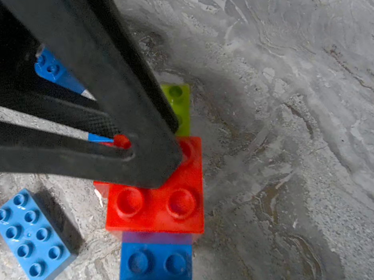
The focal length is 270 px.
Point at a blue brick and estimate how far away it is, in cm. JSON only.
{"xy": [155, 265], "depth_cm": 10.2}
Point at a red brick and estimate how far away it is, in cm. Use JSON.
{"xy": [156, 204], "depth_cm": 8.8}
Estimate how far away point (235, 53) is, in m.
0.276
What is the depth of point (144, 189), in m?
0.089
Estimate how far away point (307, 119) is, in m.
0.247
